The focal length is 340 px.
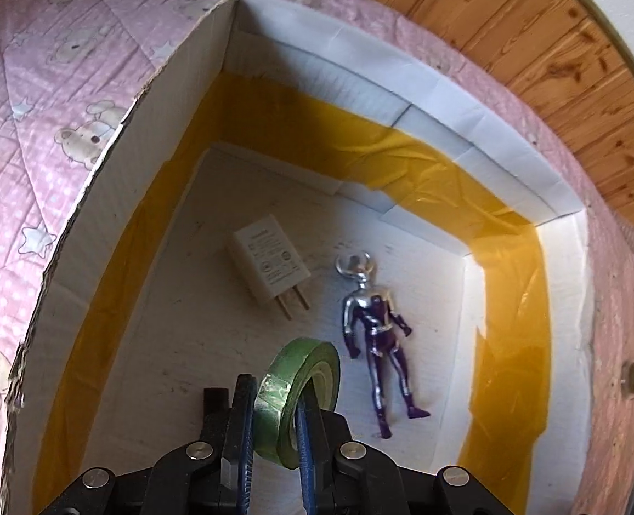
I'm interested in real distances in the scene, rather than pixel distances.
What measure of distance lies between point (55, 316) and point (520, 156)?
0.666ft

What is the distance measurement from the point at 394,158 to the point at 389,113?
3.5cm

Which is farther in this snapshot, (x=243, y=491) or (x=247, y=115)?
(x=247, y=115)

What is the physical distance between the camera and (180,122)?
0.120 m

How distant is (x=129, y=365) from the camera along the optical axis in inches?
6.11

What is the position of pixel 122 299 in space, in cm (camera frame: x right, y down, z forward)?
(-7.9, 1.6, 12.1)

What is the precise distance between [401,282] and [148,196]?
6.96 inches

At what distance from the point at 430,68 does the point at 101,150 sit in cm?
19.9

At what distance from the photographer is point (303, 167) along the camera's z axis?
0.210m

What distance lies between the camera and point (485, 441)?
6.94 inches

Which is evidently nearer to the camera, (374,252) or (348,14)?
(374,252)

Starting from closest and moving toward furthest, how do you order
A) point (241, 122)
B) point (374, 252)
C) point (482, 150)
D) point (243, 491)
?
point (243, 491)
point (482, 150)
point (241, 122)
point (374, 252)

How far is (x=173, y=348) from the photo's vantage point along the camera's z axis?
167mm

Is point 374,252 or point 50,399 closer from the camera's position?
point 50,399

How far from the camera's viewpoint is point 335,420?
0.092 m

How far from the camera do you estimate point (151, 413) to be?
15.2 cm

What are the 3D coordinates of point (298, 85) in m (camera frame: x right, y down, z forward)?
(-0.007, -0.084, 0.149)

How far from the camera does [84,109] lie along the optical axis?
0.615ft

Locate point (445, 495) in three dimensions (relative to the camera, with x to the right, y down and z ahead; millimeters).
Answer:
(31, 52, 59)

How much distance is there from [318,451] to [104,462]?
0.467 feet

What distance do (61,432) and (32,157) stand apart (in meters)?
0.194

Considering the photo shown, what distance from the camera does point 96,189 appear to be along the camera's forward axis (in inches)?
2.59

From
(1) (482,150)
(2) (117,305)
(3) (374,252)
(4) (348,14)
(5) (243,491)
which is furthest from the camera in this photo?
(4) (348,14)
